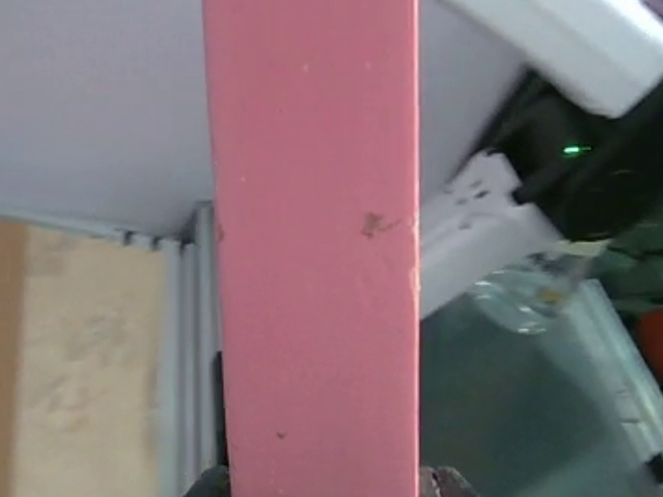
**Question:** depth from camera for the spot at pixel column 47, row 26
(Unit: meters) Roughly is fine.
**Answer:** approx. 0.67 meters

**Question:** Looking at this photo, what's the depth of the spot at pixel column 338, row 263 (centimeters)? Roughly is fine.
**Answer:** approx. 7 centimeters

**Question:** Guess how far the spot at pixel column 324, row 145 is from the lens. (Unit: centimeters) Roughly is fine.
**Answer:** approx. 7 centimeters

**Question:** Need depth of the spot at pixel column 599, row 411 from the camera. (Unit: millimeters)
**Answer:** approx. 855 millimeters

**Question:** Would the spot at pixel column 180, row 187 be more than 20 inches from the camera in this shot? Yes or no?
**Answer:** yes

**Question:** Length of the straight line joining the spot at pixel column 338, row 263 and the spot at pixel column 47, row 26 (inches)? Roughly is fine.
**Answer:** approx. 27 inches

